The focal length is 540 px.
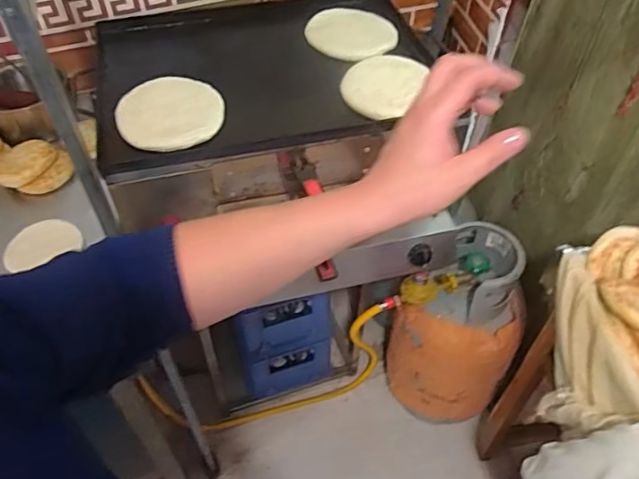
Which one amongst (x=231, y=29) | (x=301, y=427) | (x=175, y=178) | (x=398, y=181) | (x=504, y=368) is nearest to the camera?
(x=398, y=181)

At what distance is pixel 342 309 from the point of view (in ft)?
6.37

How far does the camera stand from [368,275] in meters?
1.14

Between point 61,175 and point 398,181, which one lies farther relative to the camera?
point 61,175

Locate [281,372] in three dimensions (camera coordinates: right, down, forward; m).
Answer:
(-0.116, 0.405, 1.648)

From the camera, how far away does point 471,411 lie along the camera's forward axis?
151.1 centimetres

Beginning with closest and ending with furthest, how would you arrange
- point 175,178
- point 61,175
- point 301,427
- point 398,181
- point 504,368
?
1. point 398,181
2. point 175,178
3. point 61,175
4. point 504,368
5. point 301,427

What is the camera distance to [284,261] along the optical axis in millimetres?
478

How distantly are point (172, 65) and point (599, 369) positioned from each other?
98.7 cm

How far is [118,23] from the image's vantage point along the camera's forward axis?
47.30 inches

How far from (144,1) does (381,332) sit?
49.69 inches

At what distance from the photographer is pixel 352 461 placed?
1617 mm

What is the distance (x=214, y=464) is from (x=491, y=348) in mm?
876

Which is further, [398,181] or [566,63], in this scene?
[566,63]

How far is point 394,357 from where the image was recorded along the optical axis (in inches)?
56.21

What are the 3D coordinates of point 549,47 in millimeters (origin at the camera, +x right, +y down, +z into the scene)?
(515, -431, 1233)

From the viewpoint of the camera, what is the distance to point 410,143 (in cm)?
46.2

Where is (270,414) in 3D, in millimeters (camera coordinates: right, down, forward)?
(-154, 551, 1702)

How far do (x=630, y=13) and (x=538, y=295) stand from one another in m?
0.64

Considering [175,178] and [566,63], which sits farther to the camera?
[566,63]

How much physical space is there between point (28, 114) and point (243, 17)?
20.57 inches

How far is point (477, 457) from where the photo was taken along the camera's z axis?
5.299 feet

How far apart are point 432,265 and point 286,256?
742 millimetres
